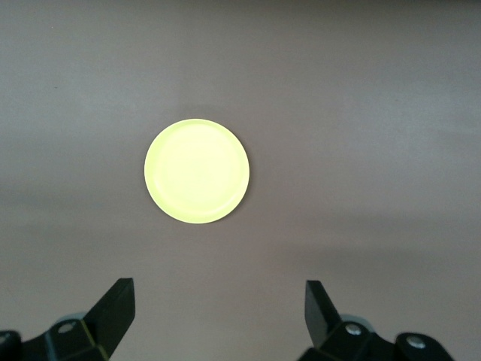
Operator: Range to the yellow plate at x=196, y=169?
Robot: About 52.6 centimeters
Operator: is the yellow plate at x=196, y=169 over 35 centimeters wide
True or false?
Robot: False
